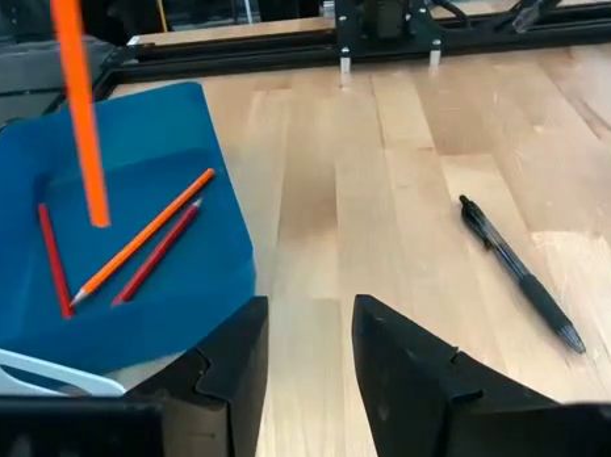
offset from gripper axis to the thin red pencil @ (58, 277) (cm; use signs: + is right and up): -17.9, -8.5
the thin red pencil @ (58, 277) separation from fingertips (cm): 28.4
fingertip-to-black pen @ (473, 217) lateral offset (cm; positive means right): +13.9
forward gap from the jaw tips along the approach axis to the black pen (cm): 21.0
